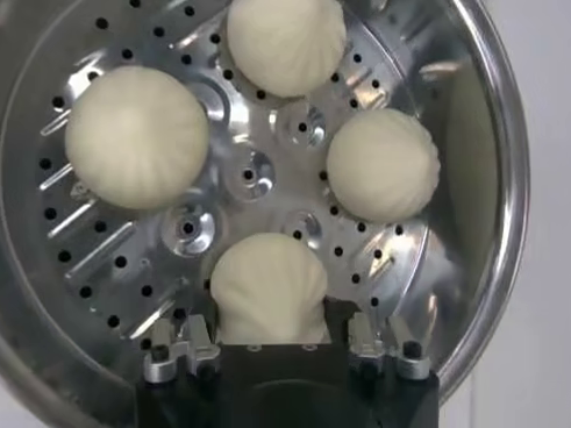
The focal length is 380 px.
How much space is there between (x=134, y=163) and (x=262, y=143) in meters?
0.094

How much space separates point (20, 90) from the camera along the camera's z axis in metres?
0.198

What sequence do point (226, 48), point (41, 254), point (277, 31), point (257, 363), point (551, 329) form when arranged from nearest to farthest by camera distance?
1. point (257, 363)
2. point (41, 254)
3. point (277, 31)
4. point (226, 48)
5. point (551, 329)

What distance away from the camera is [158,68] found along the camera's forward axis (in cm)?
23.2

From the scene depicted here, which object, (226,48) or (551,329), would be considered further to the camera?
(551,329)

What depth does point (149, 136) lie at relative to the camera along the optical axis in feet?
0.589

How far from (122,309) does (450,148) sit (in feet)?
0.794

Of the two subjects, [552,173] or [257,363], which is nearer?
[257,363]

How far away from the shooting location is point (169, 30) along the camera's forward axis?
23.6 centimetres

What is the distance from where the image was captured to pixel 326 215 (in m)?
0.264

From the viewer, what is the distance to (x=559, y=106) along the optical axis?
1.439 feet

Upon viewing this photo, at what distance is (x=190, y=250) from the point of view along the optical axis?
231mm

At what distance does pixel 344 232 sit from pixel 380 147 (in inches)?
2.52

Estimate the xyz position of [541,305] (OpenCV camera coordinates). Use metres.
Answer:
(0.280, 0.100, 0.439)

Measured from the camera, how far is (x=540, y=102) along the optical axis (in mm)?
457

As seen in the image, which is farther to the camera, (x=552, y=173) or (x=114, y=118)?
(x=552, y=173)

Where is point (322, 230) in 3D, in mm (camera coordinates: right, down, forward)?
(25, 11, 263)

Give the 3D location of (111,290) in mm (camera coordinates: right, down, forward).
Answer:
(-101, 44, 213)

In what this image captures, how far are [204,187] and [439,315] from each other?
17.2 centimetres

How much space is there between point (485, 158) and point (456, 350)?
4.93 inches

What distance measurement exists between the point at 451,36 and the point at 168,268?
231mm

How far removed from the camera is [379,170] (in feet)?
0.769

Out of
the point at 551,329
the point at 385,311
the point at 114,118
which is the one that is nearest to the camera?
the point at 114,118
